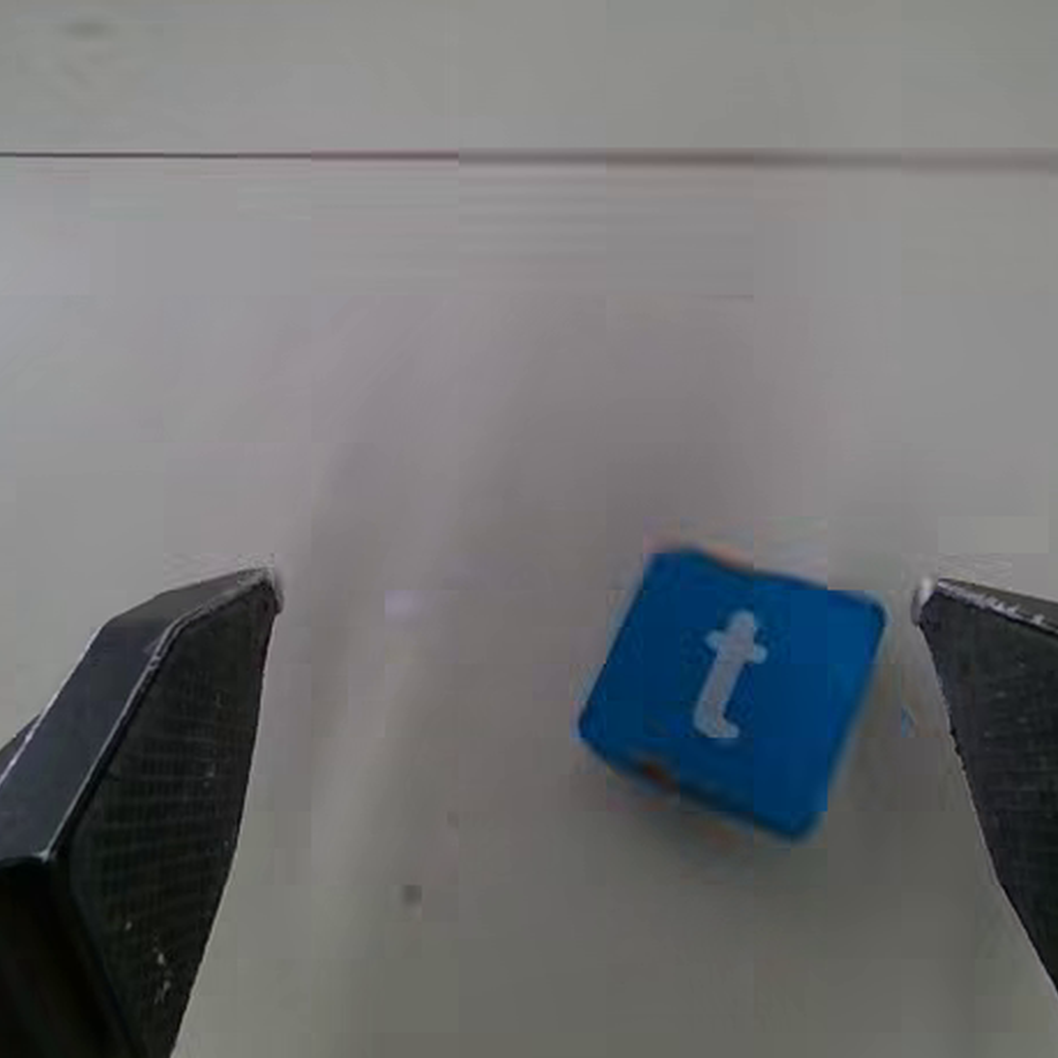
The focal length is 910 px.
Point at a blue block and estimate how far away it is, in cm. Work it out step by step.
Location: (727, 692)
Endpoints: (613, 644), (849, 724)
Apparent size = √((849 - 613)² + (724 - 644)²) = 249 px
Physical size ≈ 2.9 cm
Depth = focal length × physical size / apparent size = 910 × 2.9 / 249 = 10.6 cm
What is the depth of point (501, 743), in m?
0.127
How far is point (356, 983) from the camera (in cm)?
11.4
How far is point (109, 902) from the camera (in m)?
0.061
